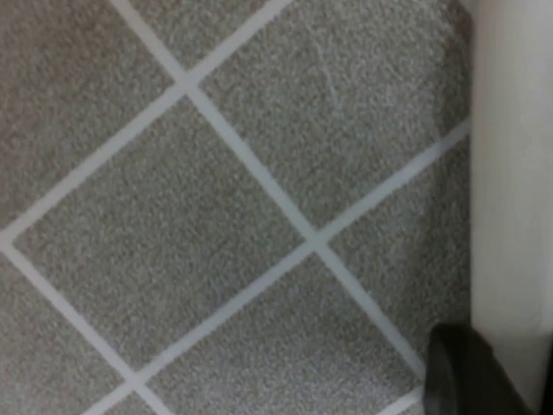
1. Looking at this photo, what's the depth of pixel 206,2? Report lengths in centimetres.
about 11.7 centimetres
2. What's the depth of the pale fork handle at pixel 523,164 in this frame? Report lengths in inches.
about 4.1 inches
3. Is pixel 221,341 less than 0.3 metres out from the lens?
yep
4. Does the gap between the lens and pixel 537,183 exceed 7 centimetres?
yep
